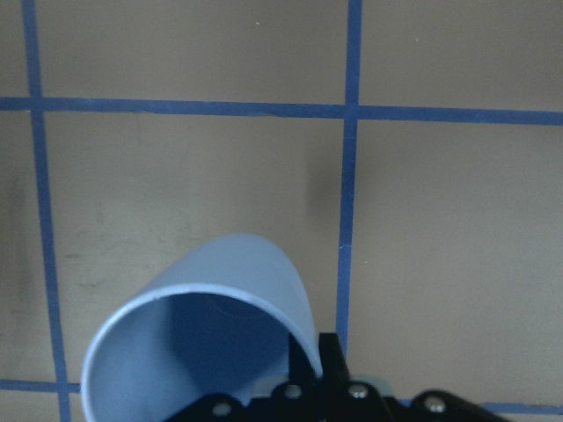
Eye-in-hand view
Is distance camera to the point at (272, 292) smaller than 7 cm? Answer: no
How far off is the point at (311, 165) from whoever took this picture in centimeters? Leave out the unit. Answer: 30.9
I need the actual distance from the point at (58, 119) to the point at (447, 295), not the on-screen one. Give it in centimeters. Leave out the unit. Answer: 33.0
Let me know the depth of the point at (356, 393). Give it in centimeters. Leave out the unit. Answer: 11.1
What's the depth to the point at (437, 345) in centimeters? Leave out the unit. Answer: 33.3
The point at (58, 119) is how far from the camera in centimeters? Leave out the unit. Answer: 30.9
Please tell me the depth of the point at (447, 295) as seen from the camera. Give it in centimeters. Leave out the unit. Answer: 32.4
